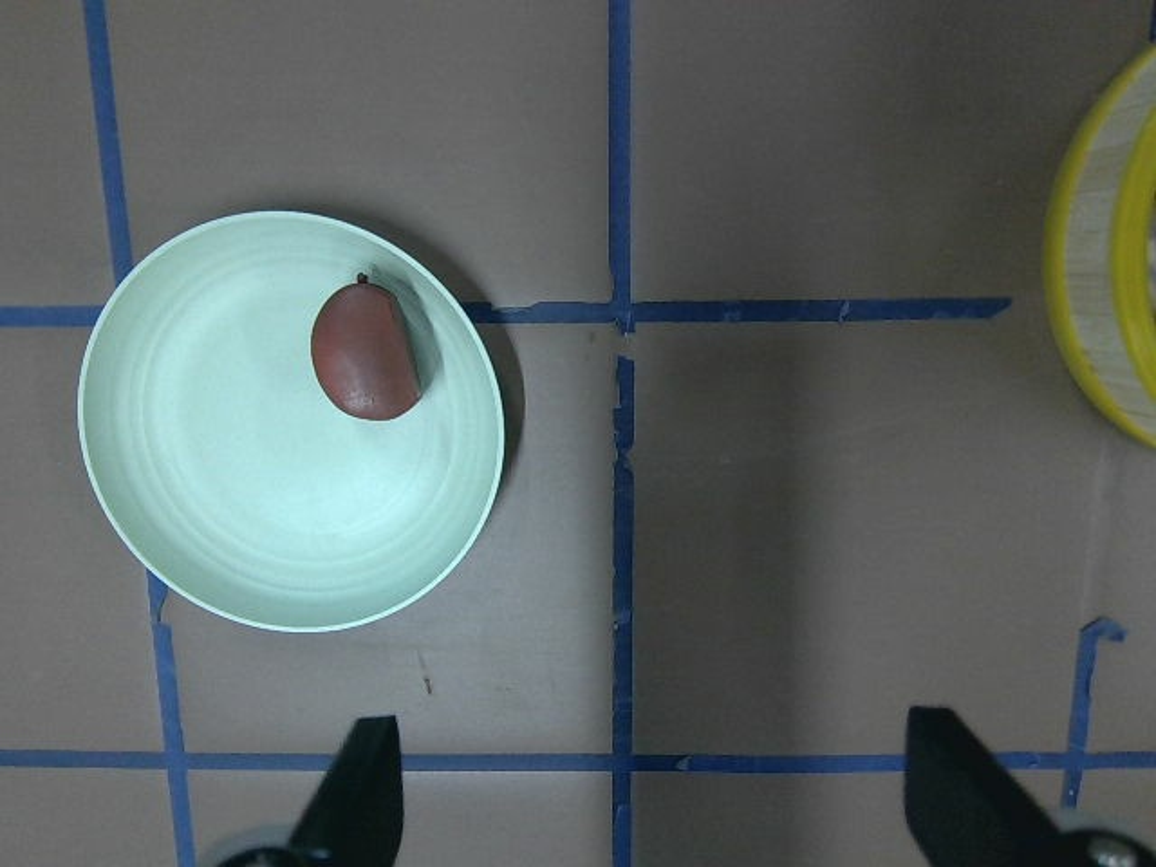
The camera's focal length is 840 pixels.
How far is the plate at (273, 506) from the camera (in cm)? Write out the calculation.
True span ≈ 19.8 cm
Edge pixels: (78, 421), (503, 421)
Span in the image = 503 - 78 = 425 px
Depth = focal length * true span / span in the image = 840 * 19.8 / 425 = 39.1 cm
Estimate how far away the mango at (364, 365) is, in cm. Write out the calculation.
True span ≈ 6.0 cm
Edge pixels: (346, 285), (377, 419)
Span in the image = sqrt((377 - 346)^2 + (419 - 285)^2) = 138 px
Depth = focal length * true span / span in the image = 840 * 6.0 / 138 = 36.5 cm
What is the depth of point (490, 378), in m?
0.385
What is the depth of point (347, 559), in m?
0.425
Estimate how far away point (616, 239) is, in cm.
39.8
